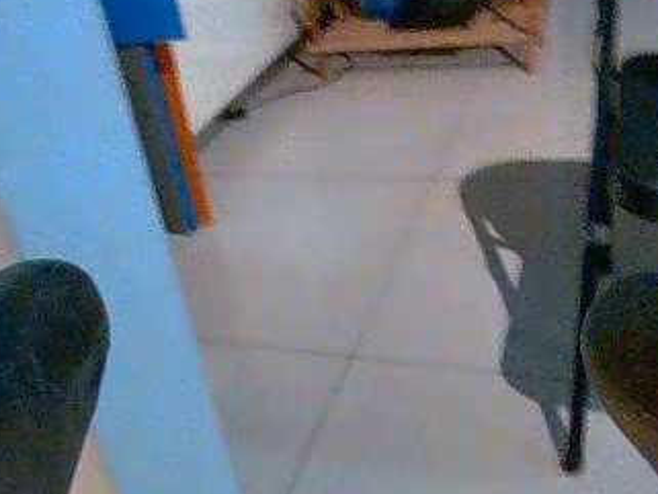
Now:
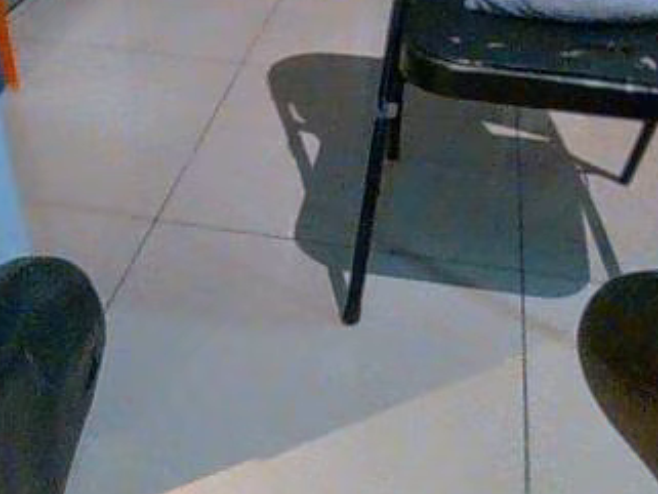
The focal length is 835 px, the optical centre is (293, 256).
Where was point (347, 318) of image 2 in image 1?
[568, 465]
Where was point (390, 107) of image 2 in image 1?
[601, 231]
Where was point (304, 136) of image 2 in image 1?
[503, 253]
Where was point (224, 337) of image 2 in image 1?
[431, 491]
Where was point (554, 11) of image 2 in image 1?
out of view
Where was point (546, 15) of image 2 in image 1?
out of view
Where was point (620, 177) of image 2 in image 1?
out of view
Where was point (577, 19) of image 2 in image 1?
out of view
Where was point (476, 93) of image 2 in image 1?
out of view
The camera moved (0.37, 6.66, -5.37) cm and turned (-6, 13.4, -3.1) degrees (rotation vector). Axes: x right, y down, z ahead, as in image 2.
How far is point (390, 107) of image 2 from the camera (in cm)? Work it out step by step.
Match in image 1: (601, 231)
Lens distortion: small
Without the rotation = (601, 231) rotated by (6, -13.4, 3.1) degrees = (398, 157)
Disparity in y = 157 - 107 = 50 px
Pixels from centre = 157 - 256 = -99 px
Depth = (focal length * move down - pixels from centre * move ahead) / disparity = (835 * 6.66 - (-99) * (-5.37)) / 50 = (5561.1 - 531.63) / 50 = 5029.47 / 50 = 100.6 cm
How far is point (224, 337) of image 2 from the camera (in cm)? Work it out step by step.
Match in image 1: (431, 491)
Lens distortion: small
Without the rotation = (431, 491) rotated by (6, -13.4, 3.1) degrees = (223, 399)
Disparity in y = 399 - 337 = 62 px
Pixels from centre = 399 - 256 = 143 px
Depth = (focal length * move down - pixels from centre * move ahead) / disparity = (835 * 6.66 - 143 * (-5.37)) / 62 = (5561.1 - (-767.91)) / 62 = 6329.01 / 62 = 102.1 cm
